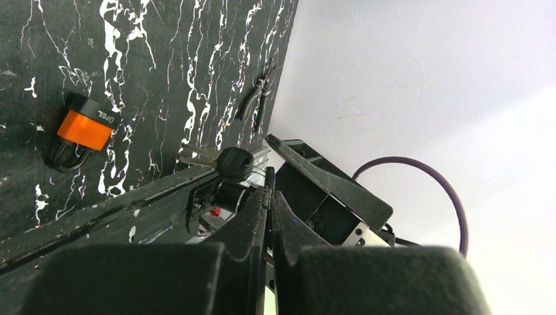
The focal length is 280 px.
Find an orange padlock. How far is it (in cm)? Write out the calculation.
Position in the image: (89, 124)
Endpoints: (60, 127), (101, 148)
Span in pixels = sqrt((101 - 60)^2 + (148 - 127)^2) = 46 px
Physical span ≈ 4.0 cm
Depth = focal length * physical span / span in pixels = 280 * 4.0 / 46 = 24.3 cm
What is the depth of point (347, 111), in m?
0.744
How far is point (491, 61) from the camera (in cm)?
61.8
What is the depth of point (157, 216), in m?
0.442
